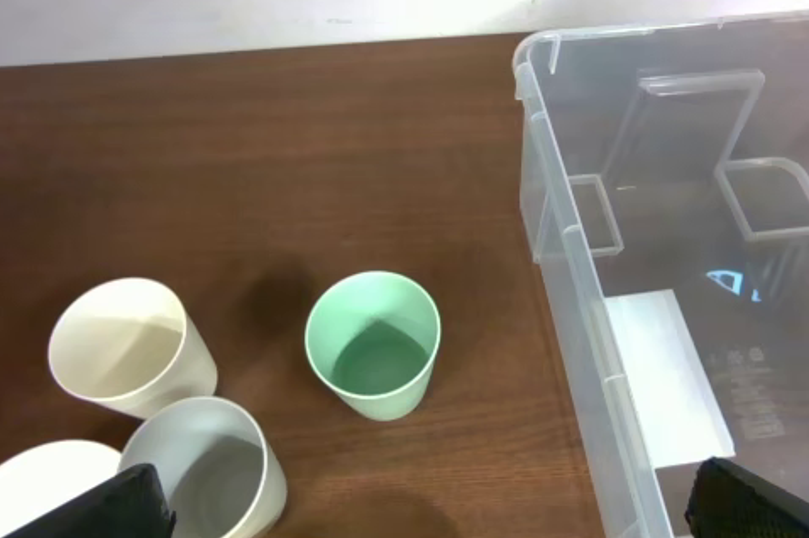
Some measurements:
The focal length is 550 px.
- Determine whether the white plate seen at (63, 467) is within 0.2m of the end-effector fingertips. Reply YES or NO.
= NO
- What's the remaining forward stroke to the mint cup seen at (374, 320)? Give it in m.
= 0.254
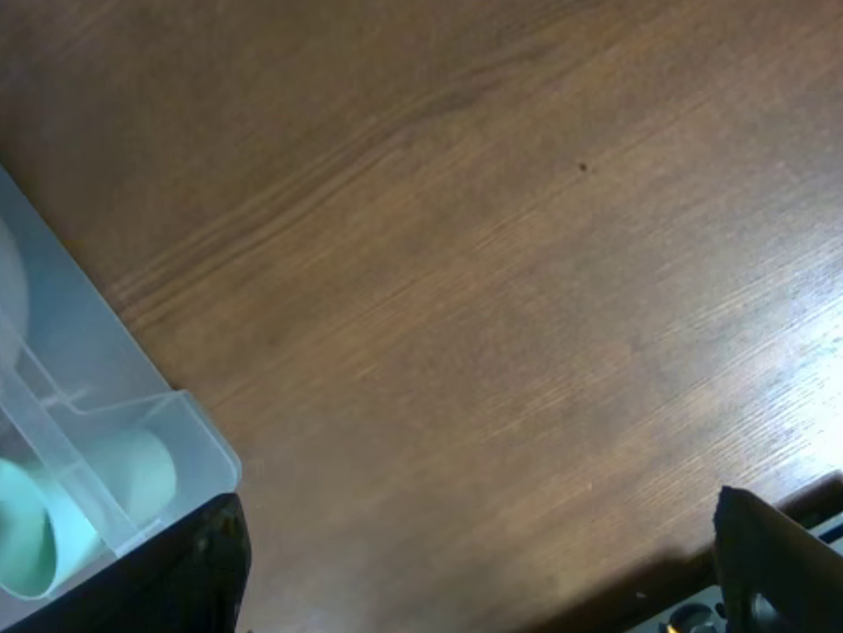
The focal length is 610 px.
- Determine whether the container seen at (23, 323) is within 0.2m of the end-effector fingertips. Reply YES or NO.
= NO
